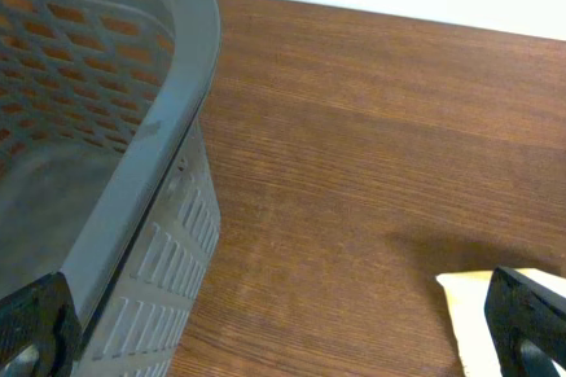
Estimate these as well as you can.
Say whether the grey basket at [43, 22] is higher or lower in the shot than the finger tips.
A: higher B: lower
A

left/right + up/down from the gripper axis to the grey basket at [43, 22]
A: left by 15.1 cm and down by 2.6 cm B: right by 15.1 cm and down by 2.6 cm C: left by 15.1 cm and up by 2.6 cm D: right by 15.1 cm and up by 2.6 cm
C

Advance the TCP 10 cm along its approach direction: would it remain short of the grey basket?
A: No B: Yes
B

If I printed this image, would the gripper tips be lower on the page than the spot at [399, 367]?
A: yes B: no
B

